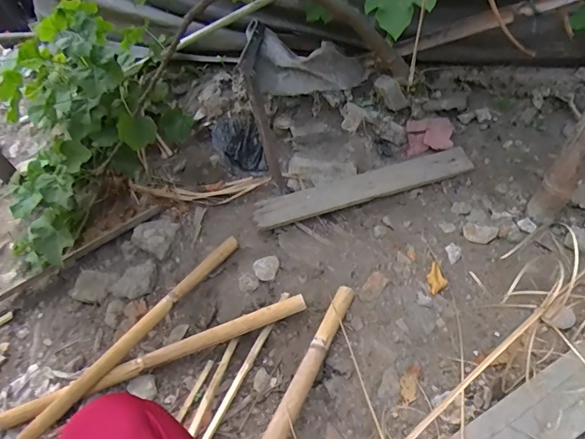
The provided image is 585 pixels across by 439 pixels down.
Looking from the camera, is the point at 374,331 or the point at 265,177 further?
the point at 265,177

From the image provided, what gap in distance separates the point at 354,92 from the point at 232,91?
41.0 cm

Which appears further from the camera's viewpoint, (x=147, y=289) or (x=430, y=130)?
(x=430, y=130)

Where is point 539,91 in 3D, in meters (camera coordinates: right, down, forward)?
(0.694, -0.360, 1.144)

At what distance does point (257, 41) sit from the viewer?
4.317 feet

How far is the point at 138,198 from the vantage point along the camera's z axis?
47.78 inches

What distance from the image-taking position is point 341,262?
3.301 ft

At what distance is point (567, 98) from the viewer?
110.1 centimetres

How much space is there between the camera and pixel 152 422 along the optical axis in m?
0.47

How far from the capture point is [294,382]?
783 millimetres

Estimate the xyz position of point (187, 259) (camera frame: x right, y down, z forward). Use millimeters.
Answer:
(-279, 108, 1107)

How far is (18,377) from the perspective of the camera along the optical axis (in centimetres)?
97.1

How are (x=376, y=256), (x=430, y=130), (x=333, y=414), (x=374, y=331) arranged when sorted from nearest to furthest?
(x=333, y=414), (x=374, y=331), (x=376, y=256), (x=430, y=130)

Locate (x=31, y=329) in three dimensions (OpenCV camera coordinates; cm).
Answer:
(-63.3, 26.9, 102.1)

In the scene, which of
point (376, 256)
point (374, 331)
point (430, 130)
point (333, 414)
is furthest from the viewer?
point (430, 130)

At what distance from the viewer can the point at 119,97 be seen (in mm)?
1106

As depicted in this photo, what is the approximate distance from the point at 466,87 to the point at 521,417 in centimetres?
91.2

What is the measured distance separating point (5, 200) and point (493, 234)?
149.3 centimetres

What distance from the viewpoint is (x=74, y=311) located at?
42.21 inches

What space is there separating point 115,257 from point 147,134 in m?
0.35

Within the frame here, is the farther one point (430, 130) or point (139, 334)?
point (430, 130)

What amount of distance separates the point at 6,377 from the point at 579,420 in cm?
121.0

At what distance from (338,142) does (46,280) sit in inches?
35.25
